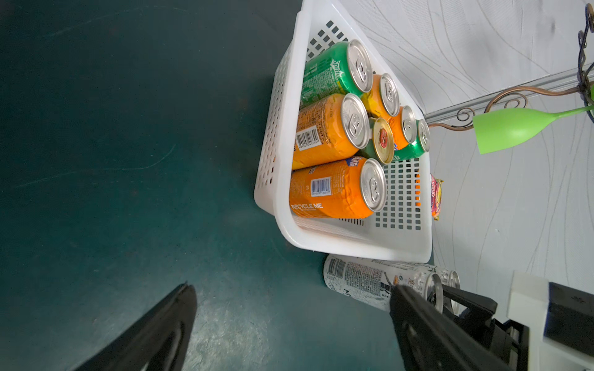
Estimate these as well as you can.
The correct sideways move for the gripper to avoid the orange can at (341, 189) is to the left.
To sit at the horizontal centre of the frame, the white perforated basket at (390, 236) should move left.
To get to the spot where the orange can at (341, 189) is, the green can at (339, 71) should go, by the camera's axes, 0.1 cm to the right, 11.6 cm down and 0.4 cm back.
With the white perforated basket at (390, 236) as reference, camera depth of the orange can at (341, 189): closer.
